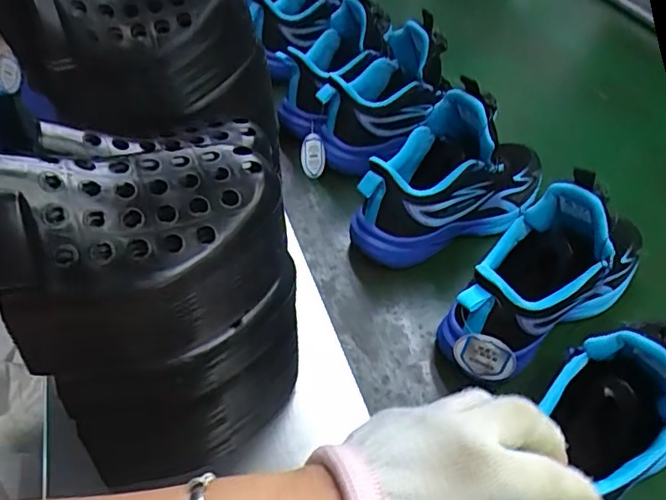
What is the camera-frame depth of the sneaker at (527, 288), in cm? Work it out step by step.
Edge pixels: (606, 195), (448, 360)
Physical span parallel to the image plane ≈ 20.1 cm
Span in pixels = √((606 − 448)² + (360 − 195)²) = 228 px
Focal length ≈ 570 px
Distance = focal length × physical span ÷ span in pixels = 570 × 20.1 ÷ 228 = 50.2 cm
